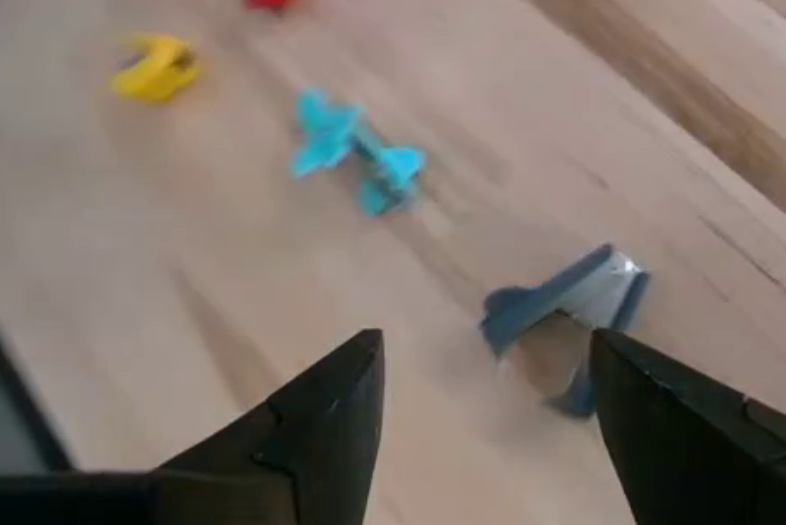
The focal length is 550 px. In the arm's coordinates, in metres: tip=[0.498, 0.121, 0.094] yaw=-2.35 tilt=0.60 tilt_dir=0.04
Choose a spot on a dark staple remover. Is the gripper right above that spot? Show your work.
Dark staple remover: pixel (597, 294)
Spot straight below the gripper: (589, 320)
Gap right in the picture ≈ 0.002 m
Gap up in the picture ≈ 0.009 m
Picture right, in the arm's axes = (cos(yaw), sin(yaw)) = (cos(-2.35), sin(-2.35)) = (-0.703, -0.711)
Picture up, in the arm's axes = (-sin(yaw), cos(yaw)) = (0.711, -0.703)
Move = gap right × picture right + gap up × picture up = 0.002 × (-0.703, -0.711) + 0.009 × (0.711, -0.703) = (0.005, -0.008) m
New position = tip + move = (0.498, 0.121) + (0.005, -0.008) = (0.503, 0.113) m
Length of the move = √(0.005² + (-0.008)²) = 0.009 m
Lined up (within 0.02 m)? 0.009 < 0.02, so yes
